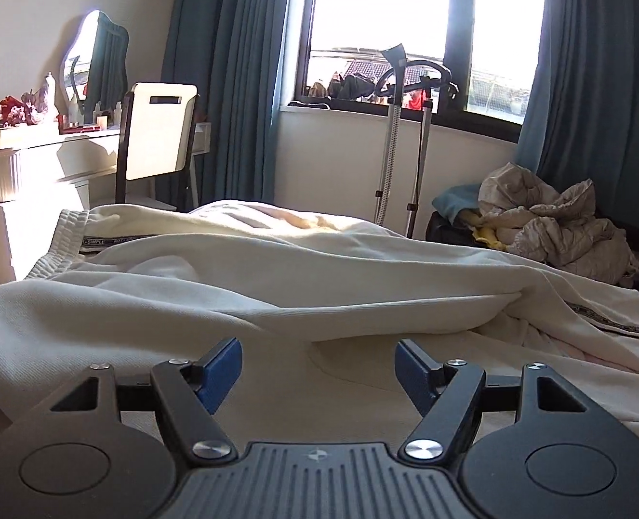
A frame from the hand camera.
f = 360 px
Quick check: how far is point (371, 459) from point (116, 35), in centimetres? roughly 178.4 centimetres
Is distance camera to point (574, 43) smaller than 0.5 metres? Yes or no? No
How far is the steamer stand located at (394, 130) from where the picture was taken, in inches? Around 49.9 inches.
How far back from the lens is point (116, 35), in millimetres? Approximately 1189 millimetres.
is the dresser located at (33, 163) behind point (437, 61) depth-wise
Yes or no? No
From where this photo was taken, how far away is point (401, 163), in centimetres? About 162.1 centimetres from the camera.
